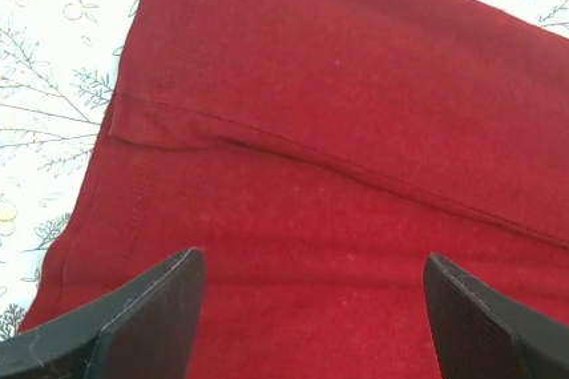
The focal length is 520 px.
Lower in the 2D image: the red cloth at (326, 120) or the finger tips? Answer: The finger tips
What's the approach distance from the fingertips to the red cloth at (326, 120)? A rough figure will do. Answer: Roughly 11 centimeters
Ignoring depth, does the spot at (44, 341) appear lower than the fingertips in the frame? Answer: Yes
